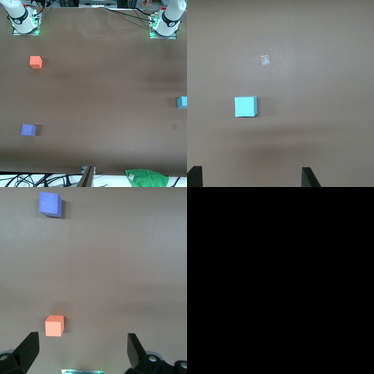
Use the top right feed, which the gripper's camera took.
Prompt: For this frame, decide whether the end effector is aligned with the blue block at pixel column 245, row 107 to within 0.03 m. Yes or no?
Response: no

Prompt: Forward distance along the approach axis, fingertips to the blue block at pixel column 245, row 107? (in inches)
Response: 13.5

